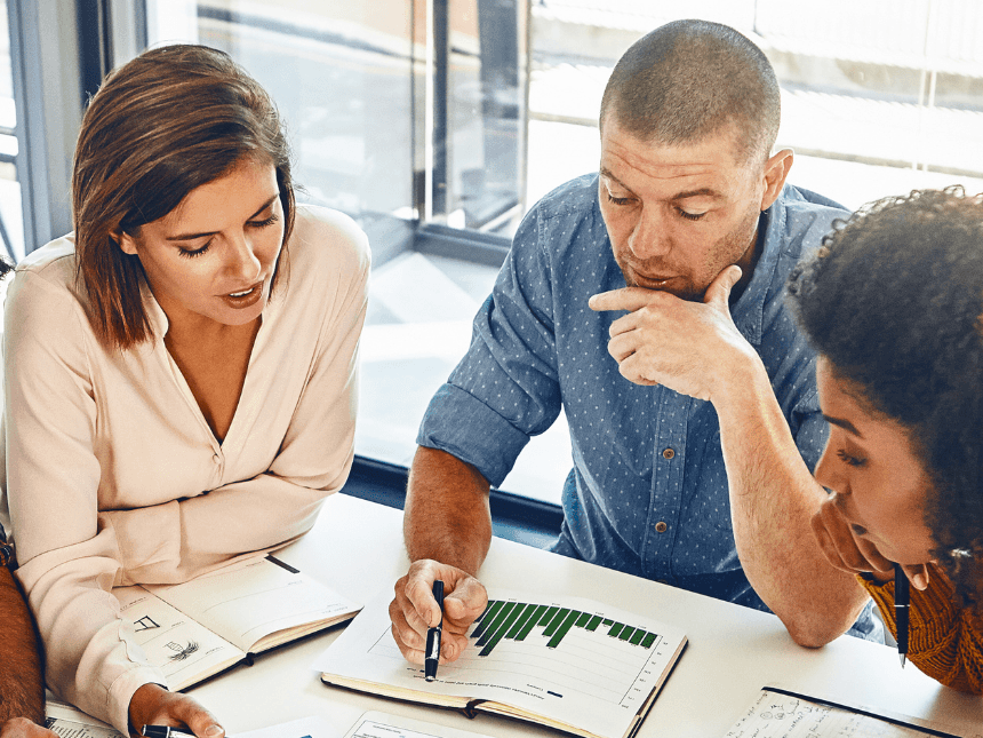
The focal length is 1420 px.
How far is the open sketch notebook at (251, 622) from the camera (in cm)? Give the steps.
Endpoints: (162, 685), (357, 603)
True size ~ 26.4 cm
Size in pixels = sqrt((357 - 162)**2 + (685 - 603)**2) = 212 px
Distance from the camera = focal length * true size / size in pixels = 1420 * 26.4 / 212 = 176.8 cm
